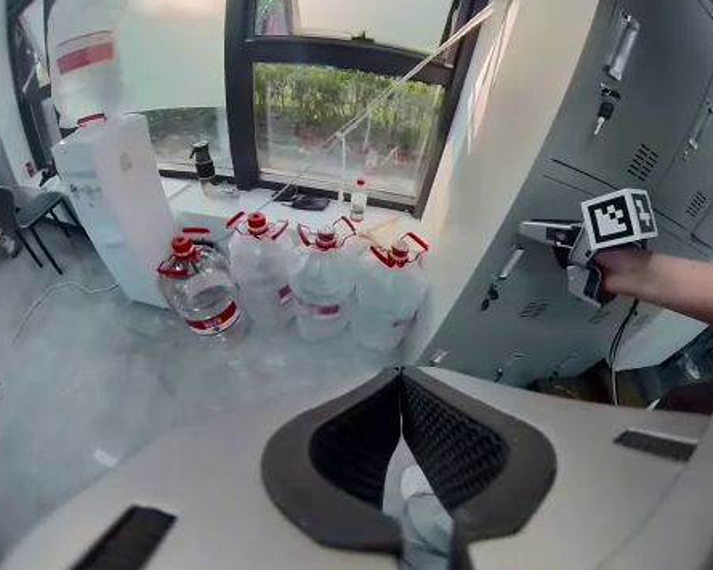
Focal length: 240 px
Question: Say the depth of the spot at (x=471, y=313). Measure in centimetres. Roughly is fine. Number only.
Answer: 58

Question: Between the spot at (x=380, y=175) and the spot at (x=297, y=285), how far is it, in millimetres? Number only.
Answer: 712

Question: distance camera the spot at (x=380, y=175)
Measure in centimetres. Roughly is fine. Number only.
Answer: 114

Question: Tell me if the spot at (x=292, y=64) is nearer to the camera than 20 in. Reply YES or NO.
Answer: NO

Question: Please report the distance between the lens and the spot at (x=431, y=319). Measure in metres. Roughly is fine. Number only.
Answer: 0.72

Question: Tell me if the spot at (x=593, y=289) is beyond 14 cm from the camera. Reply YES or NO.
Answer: YES

